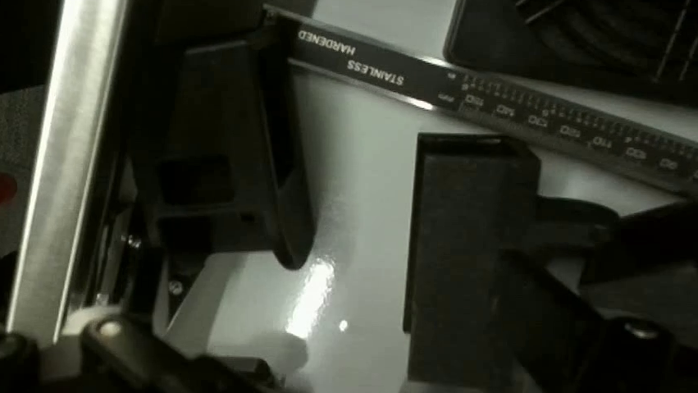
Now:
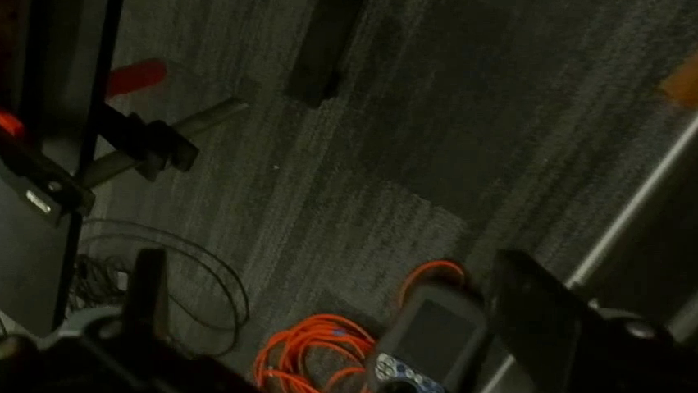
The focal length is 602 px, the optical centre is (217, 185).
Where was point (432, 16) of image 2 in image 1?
hidden
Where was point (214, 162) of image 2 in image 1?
hidden
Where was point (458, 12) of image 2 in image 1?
hidden
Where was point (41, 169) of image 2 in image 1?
out of view
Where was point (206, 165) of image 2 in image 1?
hidden
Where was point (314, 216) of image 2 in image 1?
hidden
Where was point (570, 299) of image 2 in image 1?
on the gripper
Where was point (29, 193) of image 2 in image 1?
out of view
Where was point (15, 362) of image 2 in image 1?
on the gripper
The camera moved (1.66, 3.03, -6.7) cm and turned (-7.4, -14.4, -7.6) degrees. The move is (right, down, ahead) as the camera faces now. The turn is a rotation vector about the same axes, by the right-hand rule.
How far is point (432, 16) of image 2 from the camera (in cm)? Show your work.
Same point in image 1: hidden, so can't triangulate
Estimated depth ≈ 103.2 cm
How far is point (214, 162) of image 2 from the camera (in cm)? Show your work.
Same point in image 1: hidden, so can't triangulate
Estimated depth ≈ 137.3 cm
